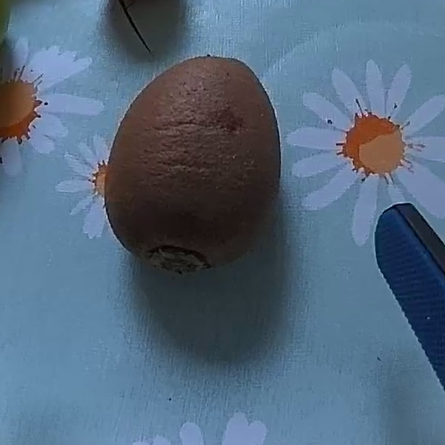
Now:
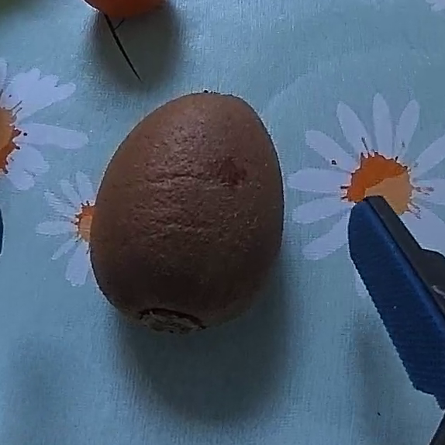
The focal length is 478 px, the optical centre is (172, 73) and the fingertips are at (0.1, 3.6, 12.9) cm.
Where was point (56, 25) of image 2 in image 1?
[72, 8]
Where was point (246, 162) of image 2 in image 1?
[243, 111]
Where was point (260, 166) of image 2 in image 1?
[256, 116]
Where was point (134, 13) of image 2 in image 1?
out of view
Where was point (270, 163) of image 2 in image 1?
[266, 113]
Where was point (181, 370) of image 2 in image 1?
[190, 310]
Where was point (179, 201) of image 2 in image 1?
[183, 145]
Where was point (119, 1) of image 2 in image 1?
out of view
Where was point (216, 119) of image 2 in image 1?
[216, 76]
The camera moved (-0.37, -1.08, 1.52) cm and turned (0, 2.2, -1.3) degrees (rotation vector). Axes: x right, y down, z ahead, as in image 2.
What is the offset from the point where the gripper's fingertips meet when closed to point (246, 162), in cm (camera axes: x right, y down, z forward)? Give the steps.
In image 1: (243, 111)
Lens distortion: small
Without the rotation = (243, 111) rotated by (0, -2.2, 1.3) degrees = (223, 112)
Disparity in y = 112 - 162 = -50 px
Pixels from centre = 112 - 73 = 39 px
Depth = (focal length * move down - pixels from centre * move ahead) / disparity = (478 * (-1.08) - 39 * 1.52) / (-50) = (-516.24 - 59.28) / (-50) = -575.52 / (-50) = 11.5 cm
Right of the camera = (x - centre x) * depth / focal length = (246 - 172) * 11.5 / 478 = 1.8 cm
Down from the camera = (y - centre y) * depth / focal length = (162 - 73) * 11.5 / 478 = 2.1 cm
From the fingertips = (right, down, depth) - fingertips = (1.8, 2.1, 11.5) - (0.1, 3.6, 12.9) = (1.7, -1.5, -1.4) cm
Between the fingers? maybe
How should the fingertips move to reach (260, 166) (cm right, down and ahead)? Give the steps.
In image 1: (256, 116)
Lens distortion: small
Without the rotation = (256, 116) rotated by (0, -2.2, 1.3) degrees = (236, 117)
Disparity in y = 117 - 166 = -49 px
Pixels from centre = 117 - 73 = 44 px
Depth = (focal length * move down - pixels from centre * move ahead) / disparity = (478 * (-1.08) - 44 * 1.52) / (-49) = (-516.24 - 66.88) / (-49) = -583.12 / (-49) = 11.9 cm
Right of the camera = (x - centre x) * depth / focal length = (260 - 172) * 11.9 / 478 = 2.2 cm
Down from the camera = (y - centre y) * depth / focal length = (166 - 73) * 11.9 / 478 = 2.3 cm
From the fingertips = (right, down, depth) - fingertips = (2.2, 2.3, 11.9) - (0.1, 3.6, 12.9) = (2.1, -1.3, -1.0) cm
Between the fingers? maybe
